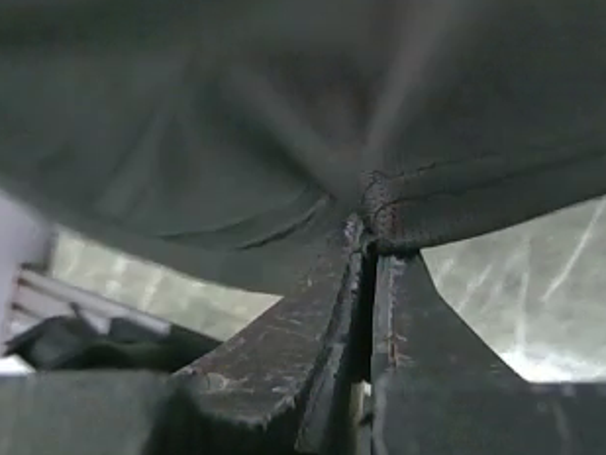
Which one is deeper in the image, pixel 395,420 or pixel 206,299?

Pixel 206,299, it's more distant.

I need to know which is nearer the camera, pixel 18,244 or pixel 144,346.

That would be pixel 144,346.

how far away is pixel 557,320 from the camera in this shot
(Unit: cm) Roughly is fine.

52 cm, roughly.

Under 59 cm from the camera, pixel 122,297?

No.

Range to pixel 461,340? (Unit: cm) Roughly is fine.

That's 9 cm.

